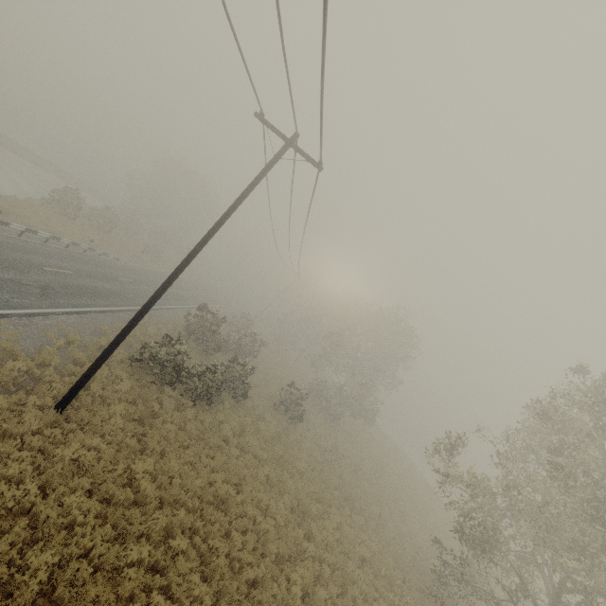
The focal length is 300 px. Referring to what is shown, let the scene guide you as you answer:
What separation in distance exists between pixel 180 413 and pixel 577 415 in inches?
670

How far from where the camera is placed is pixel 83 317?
1647 cm

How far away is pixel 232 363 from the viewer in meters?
20.0

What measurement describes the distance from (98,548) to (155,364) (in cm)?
925

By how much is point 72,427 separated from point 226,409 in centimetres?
845

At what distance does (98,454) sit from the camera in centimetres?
945

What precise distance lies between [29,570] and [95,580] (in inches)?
58.9

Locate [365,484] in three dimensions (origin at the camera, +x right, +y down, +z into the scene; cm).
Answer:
(472, 1381, 2308)

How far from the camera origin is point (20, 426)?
337 inches

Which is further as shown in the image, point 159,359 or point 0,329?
point 159,359

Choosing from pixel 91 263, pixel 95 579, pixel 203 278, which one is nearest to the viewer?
pixel 95 579

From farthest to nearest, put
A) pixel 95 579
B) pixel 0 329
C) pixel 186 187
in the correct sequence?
pixel 186 187, pixel 0 329, pixel 95 579

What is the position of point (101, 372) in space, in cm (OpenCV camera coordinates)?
(-843, 292, 1270)

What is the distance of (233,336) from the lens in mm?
27969

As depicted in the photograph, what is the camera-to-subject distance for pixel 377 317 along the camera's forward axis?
33.6 meters

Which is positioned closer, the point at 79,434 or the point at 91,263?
the point at 79,434

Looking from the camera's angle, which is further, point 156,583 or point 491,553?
point 491,553

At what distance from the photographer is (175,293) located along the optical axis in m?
34.6

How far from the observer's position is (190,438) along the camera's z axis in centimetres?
1391
